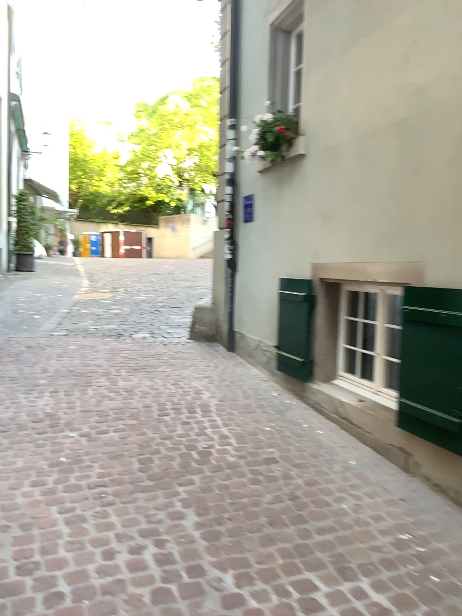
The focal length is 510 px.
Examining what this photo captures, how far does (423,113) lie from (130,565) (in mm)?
2753

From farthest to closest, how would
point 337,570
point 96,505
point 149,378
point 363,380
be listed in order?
point 149,378 > point 363,380 > point 96,505 > point 337,570

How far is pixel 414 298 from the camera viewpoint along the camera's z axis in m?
2.88

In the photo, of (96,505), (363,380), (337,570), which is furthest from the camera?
(363,380)

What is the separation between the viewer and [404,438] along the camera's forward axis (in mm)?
3100

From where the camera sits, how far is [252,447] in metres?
3.27

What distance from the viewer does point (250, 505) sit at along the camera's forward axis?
2570 mm

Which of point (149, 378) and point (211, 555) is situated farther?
point (149, 378)

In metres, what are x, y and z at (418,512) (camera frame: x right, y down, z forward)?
(0.94, 1.05, 2.56)

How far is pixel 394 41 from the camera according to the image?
10.4ft

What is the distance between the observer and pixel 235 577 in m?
2.02

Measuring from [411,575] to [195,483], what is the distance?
1.16m

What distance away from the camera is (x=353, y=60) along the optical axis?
11.8ft

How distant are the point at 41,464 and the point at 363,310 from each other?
2567 mm

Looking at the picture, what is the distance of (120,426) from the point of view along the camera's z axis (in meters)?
3.56

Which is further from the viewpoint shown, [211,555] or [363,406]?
[363,406]

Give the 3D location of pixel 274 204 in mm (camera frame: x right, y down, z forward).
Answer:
(427, -933, 4957)

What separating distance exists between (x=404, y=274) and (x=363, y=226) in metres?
0.55

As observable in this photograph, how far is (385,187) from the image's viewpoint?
10.8 ft

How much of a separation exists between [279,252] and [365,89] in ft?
5.79

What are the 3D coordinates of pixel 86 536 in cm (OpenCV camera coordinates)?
(-63, 104, 226)

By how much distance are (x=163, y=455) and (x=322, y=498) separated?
3.27 feet

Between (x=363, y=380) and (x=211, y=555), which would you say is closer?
(x=211, y=555)
